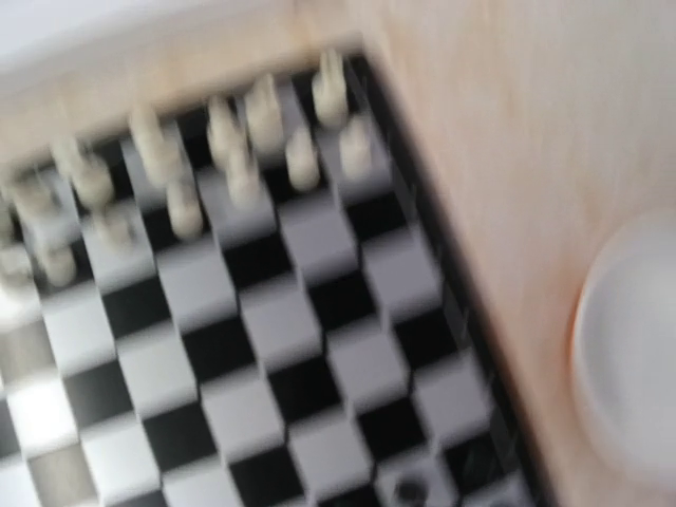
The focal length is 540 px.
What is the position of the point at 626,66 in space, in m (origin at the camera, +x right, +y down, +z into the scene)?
(0.192, -0.123, 0.315)

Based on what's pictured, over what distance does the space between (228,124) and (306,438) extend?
6.29 inches

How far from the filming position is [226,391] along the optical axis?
0.245 m

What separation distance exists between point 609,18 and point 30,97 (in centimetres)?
37.3

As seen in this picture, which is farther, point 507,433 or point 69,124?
point 69,124

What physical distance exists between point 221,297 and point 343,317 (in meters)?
0.059

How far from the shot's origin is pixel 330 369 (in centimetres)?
25.1

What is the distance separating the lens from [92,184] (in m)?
0.254

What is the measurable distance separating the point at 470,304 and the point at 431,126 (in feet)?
0.342

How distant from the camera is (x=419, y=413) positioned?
249 mm

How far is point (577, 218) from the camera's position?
29.2cm

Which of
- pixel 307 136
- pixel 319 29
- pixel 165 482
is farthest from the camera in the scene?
pixel 319 29

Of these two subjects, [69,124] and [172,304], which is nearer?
[172,304]

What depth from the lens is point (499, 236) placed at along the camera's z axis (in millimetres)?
287

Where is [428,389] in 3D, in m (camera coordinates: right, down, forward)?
(0.046, 0.065, 0.252)

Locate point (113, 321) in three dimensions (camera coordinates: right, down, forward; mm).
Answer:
(-106, 33, 249)

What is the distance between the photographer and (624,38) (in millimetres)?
320

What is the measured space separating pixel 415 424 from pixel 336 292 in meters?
0.074

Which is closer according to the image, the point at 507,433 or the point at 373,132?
the point at 507,433

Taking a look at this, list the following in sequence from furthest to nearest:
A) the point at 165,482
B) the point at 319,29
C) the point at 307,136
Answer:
1. the point at 319,29
2. the point at 307,136
3. the point at 165,482

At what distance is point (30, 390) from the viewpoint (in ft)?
0.784

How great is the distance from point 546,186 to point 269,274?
0.537ft

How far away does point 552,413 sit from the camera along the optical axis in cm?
26.9
